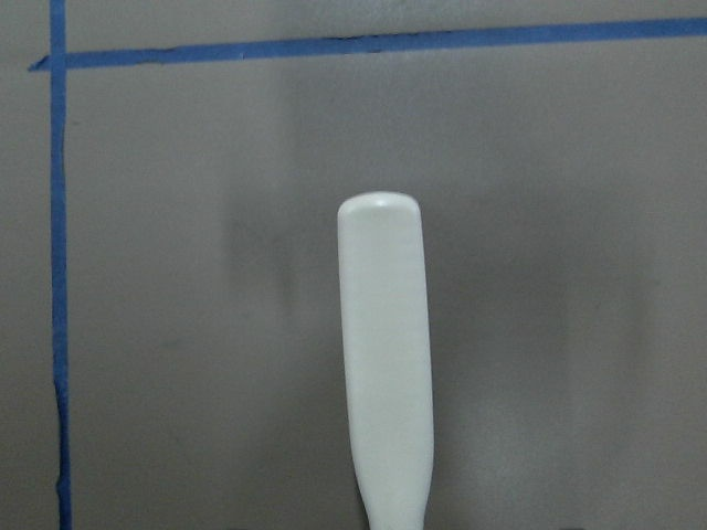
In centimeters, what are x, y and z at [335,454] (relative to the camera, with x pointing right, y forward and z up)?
(-1.1, 29.7, -11.1)

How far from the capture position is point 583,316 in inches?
11.15

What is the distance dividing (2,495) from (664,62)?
1.527 ft

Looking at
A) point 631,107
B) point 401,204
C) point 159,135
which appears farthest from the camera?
point 159,135

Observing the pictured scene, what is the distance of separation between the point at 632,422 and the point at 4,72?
0.421 m

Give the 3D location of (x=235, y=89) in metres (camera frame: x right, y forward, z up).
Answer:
(-0.069, 0.297, 0.101)

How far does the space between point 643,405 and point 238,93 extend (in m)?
0.289

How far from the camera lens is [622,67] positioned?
0.278 metres

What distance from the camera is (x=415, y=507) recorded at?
252 millimetres

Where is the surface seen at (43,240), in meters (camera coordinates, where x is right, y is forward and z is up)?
(-0.189, 0.310, 0.014)

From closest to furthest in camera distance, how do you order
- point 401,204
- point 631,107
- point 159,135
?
1. point 401,204
2. point 631,107
3. point 159,135

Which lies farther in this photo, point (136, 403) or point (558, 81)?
point (136, 403)

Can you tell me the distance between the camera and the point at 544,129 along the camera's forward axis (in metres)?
0.282

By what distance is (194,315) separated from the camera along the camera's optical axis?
30.3 cm

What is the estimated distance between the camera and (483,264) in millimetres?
287

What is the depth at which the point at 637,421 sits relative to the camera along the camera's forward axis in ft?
0.924

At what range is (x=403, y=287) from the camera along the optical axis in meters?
0.238

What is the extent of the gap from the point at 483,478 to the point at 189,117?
0.882 ft

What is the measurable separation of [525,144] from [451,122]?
0.140ft

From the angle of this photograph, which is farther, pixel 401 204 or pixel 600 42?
pixel 600 42

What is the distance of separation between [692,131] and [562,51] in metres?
0.082

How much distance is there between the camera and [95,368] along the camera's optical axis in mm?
309

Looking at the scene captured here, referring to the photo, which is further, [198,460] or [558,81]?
[198,460]
